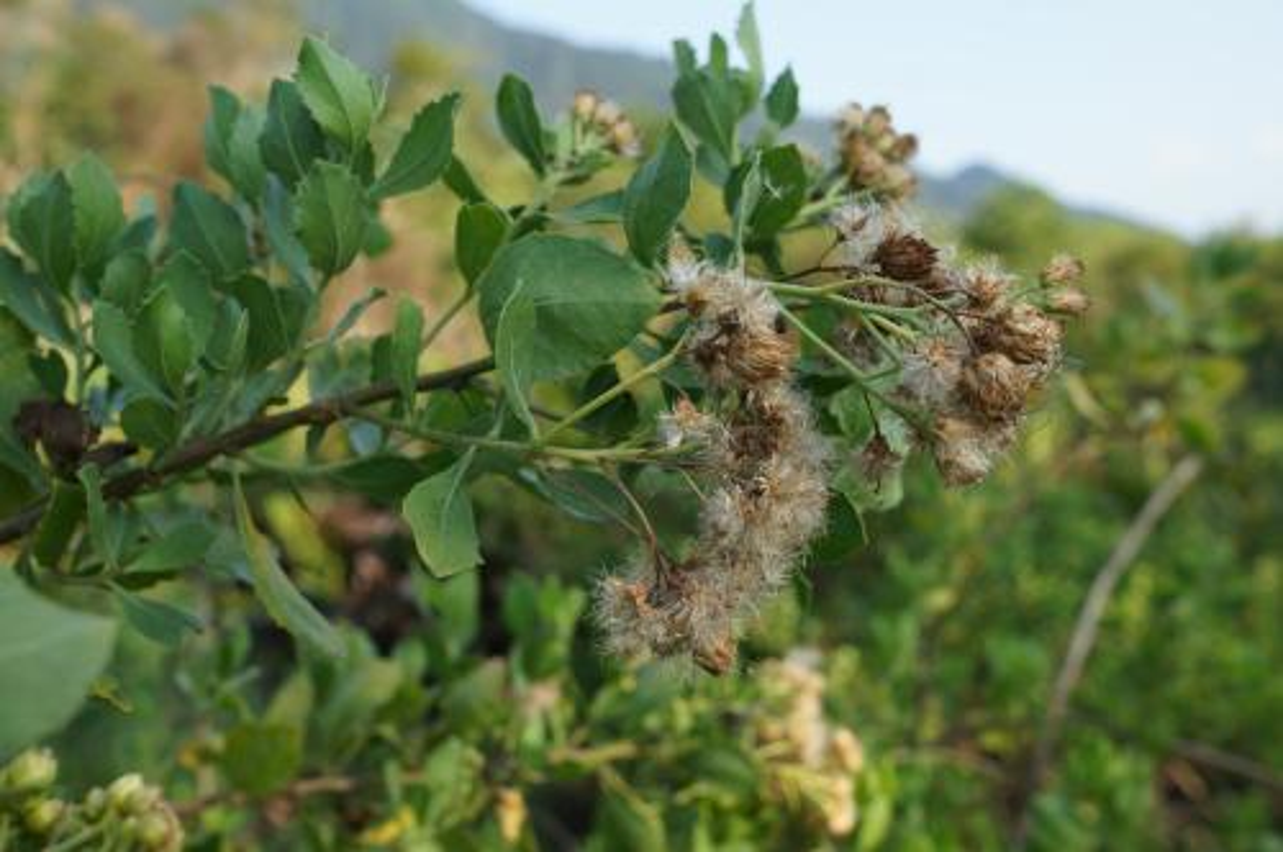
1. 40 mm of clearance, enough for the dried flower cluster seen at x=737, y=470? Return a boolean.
True
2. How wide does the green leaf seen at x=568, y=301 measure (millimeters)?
15 mm
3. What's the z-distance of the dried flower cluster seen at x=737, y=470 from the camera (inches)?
9.1 in
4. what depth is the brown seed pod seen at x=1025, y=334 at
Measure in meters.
0.233 m
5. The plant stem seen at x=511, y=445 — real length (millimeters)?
35 mm
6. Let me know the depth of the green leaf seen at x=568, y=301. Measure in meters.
0.236 m
